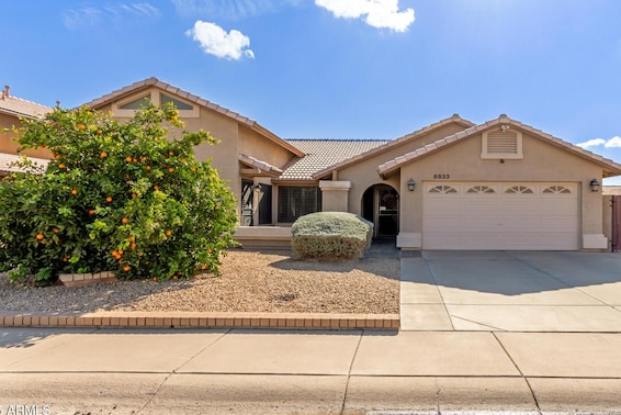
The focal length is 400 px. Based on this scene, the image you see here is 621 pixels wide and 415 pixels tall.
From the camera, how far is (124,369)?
15.3 ft

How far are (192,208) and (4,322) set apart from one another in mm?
3599

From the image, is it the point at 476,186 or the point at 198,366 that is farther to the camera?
the point at 476,186

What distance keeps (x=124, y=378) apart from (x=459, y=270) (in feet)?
26.0

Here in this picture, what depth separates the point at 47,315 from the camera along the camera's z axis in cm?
624

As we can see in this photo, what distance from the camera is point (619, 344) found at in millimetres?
5045

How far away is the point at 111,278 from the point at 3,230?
2.02 meters

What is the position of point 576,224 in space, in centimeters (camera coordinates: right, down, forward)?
(882, 56, 1291)

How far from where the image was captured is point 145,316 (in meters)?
6.11

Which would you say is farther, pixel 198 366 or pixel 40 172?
pixel 40 172

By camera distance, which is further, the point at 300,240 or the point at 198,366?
the point at 300,240

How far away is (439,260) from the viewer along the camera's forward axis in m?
11.3

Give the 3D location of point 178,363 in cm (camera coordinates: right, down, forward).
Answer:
(-154, 183, 476)

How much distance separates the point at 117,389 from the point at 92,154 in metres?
5.44

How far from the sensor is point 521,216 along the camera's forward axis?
1315 cm

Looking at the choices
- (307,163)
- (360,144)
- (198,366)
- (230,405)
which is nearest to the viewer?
(230,405)

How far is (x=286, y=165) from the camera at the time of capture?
20877 mm

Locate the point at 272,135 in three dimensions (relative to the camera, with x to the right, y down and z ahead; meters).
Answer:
(-1.67, -3.21, 17.69)

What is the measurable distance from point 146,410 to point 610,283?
911 centimetres

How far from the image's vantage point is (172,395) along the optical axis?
411 centimetres

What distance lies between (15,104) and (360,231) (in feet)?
60.0

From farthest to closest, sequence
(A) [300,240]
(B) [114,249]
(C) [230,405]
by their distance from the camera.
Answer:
(A) [300,240], (B) [114,249], (C) [230,405]

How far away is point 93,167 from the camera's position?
8.17m
